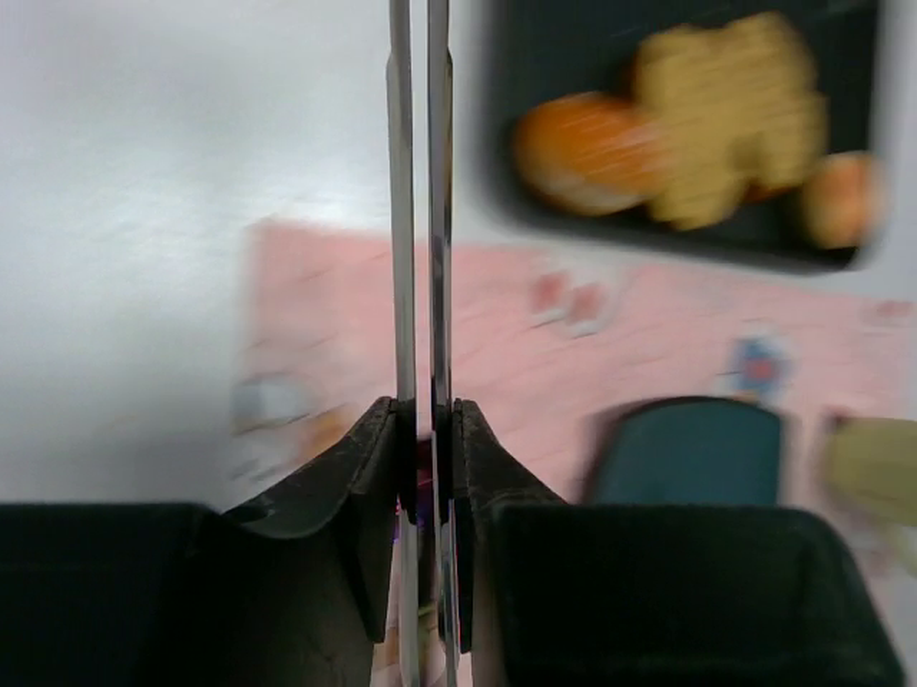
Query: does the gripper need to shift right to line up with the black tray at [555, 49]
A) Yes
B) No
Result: A)
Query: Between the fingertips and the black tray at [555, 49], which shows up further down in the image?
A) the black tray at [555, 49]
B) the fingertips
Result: B)
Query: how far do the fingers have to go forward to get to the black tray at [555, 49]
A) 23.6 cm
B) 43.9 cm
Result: A)
